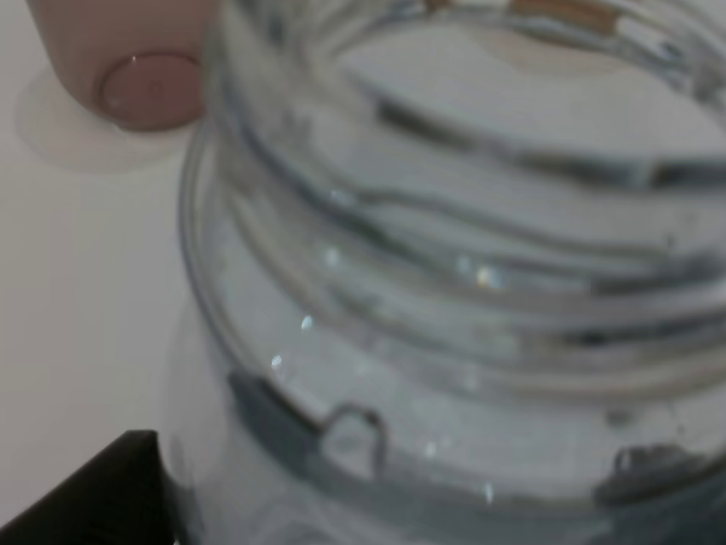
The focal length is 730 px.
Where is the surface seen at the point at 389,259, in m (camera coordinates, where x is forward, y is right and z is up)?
(0.236, 0.009, 0.004)

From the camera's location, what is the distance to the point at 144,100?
252 millimetres

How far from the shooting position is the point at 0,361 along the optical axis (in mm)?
200

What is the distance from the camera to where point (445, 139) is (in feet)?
0.889

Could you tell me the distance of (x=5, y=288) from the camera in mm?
215

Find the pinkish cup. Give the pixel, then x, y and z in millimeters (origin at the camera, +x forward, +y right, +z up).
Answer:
(129,50), at (242, -76, 73)

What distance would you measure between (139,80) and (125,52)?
0.033 ft

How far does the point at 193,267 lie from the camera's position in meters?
0.222

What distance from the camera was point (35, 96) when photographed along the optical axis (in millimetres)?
268

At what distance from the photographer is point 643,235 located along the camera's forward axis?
0.250m

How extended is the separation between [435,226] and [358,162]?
3.8 cm

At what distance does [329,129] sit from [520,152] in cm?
7.0

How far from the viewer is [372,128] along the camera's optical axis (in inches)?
10.70

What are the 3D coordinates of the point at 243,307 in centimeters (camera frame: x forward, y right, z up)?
(21.5, -3.5, -1.0)

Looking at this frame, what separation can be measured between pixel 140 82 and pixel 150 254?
0.211ft
